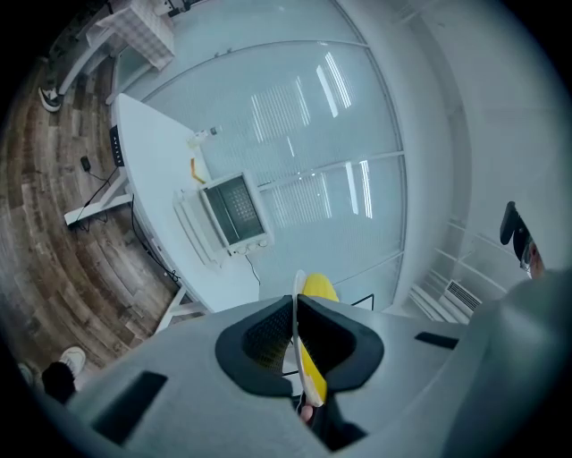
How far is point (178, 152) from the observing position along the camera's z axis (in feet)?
1.56

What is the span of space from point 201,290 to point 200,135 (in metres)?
0.75

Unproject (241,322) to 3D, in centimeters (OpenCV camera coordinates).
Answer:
(-2.6, 5.1, 6.3)

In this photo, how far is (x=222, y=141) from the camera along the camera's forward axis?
0.73 meters

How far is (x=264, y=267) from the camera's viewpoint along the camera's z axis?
1.11 m

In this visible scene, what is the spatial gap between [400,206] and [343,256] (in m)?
0.78

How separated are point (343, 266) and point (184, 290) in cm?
151.1

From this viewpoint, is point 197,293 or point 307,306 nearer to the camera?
point 307,306

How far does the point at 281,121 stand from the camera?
740 mm

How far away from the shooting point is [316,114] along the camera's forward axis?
2.443ft

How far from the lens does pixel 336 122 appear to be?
0.78 m

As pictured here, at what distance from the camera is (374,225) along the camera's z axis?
3.694 feet

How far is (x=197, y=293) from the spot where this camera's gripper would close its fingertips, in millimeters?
445

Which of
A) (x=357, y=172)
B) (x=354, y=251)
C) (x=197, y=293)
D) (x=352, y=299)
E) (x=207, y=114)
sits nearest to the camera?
(x=197, y=293)

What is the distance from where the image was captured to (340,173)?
0.92 m

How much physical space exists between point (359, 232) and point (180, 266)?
1.24 m

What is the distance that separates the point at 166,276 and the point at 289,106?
1.65 meters

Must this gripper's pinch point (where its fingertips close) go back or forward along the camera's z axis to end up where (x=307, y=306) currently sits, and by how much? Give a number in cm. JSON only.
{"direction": "back", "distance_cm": 2.1}

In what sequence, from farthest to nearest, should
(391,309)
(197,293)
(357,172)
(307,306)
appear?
(391,309) → (357,172) → (197,293) → (307,306)

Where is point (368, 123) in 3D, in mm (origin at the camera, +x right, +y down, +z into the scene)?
(618, -821, 801)

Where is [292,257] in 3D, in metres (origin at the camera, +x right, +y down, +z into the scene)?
(0.030, 0.234, 1.110)

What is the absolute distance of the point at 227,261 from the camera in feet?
2.24

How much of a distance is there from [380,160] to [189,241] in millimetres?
1373

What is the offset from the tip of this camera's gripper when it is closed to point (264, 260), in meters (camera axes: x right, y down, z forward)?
(-0.214, 0.208, 0.976)

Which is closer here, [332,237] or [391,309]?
[332,237]

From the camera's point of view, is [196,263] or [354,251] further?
[354,251]

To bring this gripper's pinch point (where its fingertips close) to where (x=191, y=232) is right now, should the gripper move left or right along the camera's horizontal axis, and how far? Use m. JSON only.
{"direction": "left", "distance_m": 0.368}
